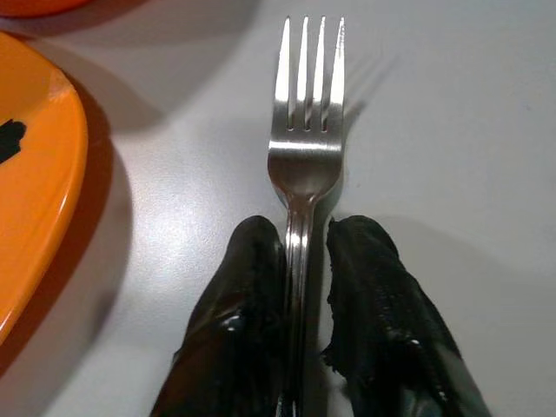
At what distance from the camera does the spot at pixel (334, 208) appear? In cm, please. Roughly 10.9 cm from the viewpoint.
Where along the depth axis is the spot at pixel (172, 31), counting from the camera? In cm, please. It's 15.0 cm away.
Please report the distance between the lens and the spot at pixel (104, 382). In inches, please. 3.7 in or so.
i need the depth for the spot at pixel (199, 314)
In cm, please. I'd estimate 6.6 cm.
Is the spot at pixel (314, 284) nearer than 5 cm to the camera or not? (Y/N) N
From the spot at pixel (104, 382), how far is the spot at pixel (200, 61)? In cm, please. Roughly 11.6 cm in a straight line.
